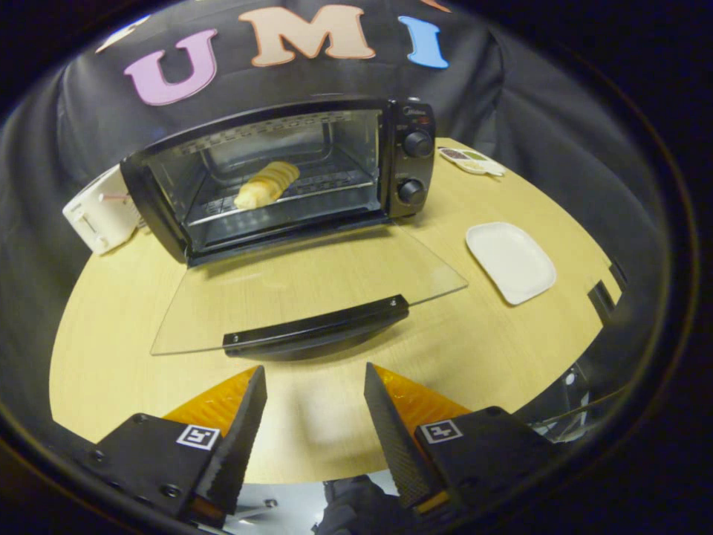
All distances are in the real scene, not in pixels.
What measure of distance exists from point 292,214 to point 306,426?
11.59 inches

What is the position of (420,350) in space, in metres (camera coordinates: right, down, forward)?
(0.070, 0.098, 0.237)

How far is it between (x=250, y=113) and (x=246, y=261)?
0.685 feet

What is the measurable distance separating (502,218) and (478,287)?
8.32 inches

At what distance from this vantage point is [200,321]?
0.24 metres

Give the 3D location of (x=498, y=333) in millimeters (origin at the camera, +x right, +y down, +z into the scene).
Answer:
(177, 87, 251)

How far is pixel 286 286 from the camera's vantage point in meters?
0.28

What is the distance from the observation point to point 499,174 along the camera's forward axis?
1.669ft

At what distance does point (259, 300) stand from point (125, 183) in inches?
8.73

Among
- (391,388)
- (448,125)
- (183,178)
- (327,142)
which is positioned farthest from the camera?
(448,125)

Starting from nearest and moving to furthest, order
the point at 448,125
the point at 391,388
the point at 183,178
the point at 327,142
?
the point at 391,388, the point at 183,178, the point at 327,142, the point at 448,125

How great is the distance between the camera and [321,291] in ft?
0.90

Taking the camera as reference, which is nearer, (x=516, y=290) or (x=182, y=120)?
(x=516, y=290)

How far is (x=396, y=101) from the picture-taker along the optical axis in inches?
7.56

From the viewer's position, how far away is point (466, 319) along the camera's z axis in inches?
10.33

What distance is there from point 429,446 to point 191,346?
268 millimetres

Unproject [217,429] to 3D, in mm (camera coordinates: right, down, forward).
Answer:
(-51, 72, 62)

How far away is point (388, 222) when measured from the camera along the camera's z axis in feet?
1.10

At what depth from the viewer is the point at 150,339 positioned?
0.697 ft

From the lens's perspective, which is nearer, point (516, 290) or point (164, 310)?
point (164, 310)

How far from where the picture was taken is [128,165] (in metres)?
0.14

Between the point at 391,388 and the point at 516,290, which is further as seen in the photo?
the point at 516,290

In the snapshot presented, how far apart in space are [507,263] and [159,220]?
1.516 feet
